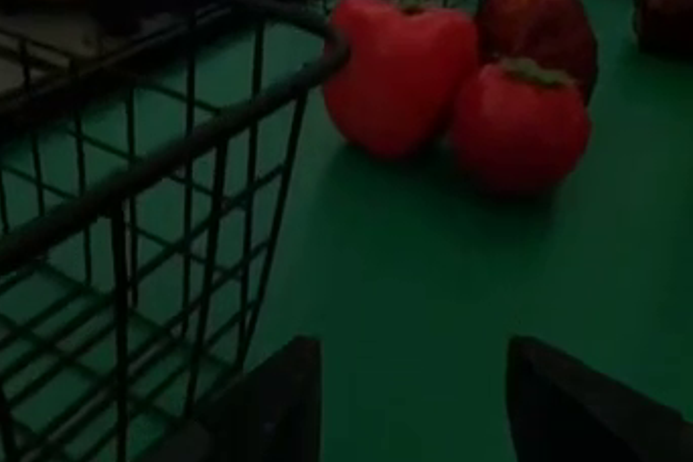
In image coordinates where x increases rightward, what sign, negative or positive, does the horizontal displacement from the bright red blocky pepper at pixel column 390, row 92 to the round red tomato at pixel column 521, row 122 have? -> positive
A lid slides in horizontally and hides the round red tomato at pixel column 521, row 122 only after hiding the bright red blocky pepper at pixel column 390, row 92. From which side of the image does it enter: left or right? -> left
